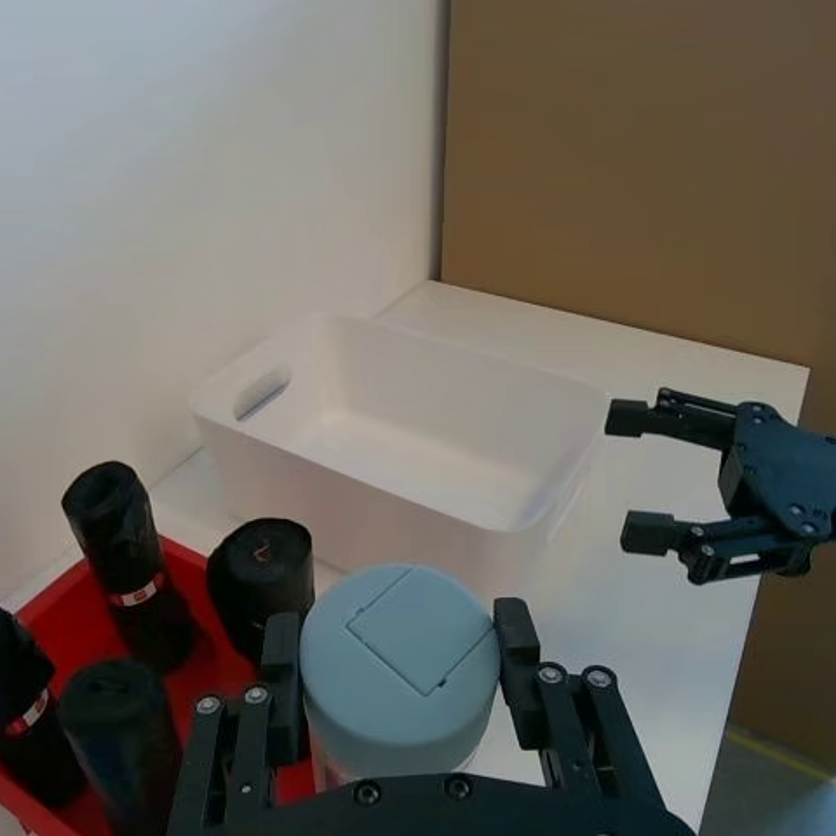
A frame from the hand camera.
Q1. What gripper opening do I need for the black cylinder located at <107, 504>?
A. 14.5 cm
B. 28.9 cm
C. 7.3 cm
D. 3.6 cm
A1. D. 3.6 cm

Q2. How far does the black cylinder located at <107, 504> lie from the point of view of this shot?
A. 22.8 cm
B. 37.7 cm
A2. B. 37.7 cm

